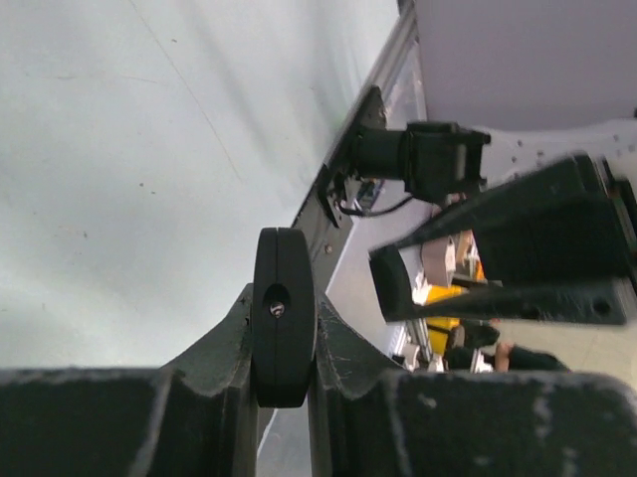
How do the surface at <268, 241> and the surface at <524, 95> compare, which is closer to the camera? surface at <268, 241>
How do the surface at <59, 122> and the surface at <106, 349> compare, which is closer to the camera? surface at <59, 122>
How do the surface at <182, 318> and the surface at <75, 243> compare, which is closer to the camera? surface at <75, 243>
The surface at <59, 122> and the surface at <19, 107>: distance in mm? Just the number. 20
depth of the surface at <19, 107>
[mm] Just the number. 198
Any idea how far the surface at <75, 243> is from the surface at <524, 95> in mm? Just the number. 745
